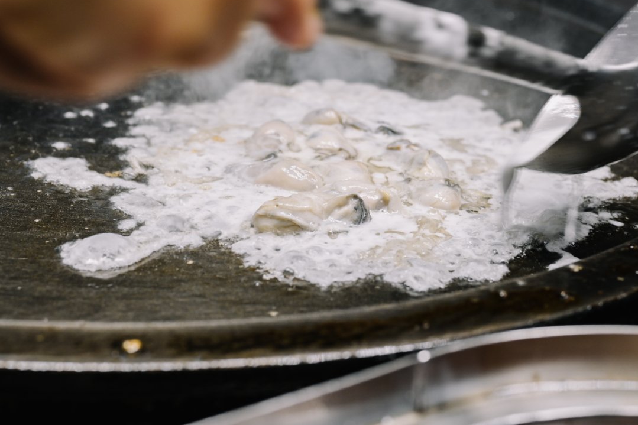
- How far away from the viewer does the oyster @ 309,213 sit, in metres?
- 0.437 m
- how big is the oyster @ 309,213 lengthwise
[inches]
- 1.9 in
